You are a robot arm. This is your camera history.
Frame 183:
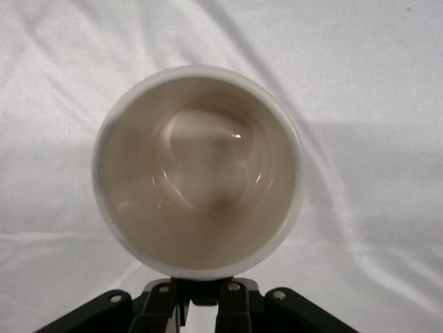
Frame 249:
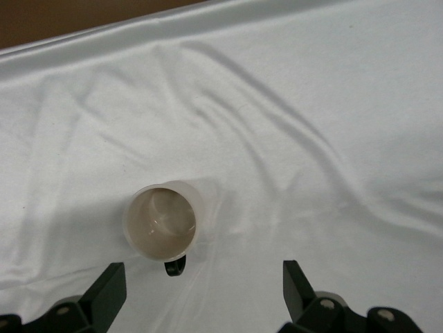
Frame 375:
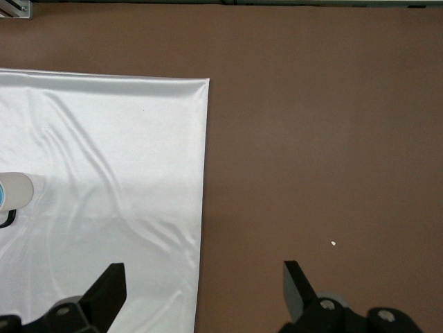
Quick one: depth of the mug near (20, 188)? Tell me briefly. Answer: It's about 0.602 metres away.
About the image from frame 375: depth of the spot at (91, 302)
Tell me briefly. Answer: Close to 0.113 metres.
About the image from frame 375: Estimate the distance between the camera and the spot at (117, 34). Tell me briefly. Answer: 0.613 metres, roughly.
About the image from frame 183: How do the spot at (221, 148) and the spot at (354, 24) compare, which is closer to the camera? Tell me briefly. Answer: The spot at (221, 148) is closer to the camera.
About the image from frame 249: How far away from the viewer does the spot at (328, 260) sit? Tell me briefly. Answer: 0.393 metres.
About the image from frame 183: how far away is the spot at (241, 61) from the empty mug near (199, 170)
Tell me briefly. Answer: About 0.153 metres apart.
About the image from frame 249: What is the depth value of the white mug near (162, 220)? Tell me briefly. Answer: Maybe 0.402 metres.
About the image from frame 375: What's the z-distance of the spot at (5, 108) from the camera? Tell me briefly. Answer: Estimated at 0.631 metres.
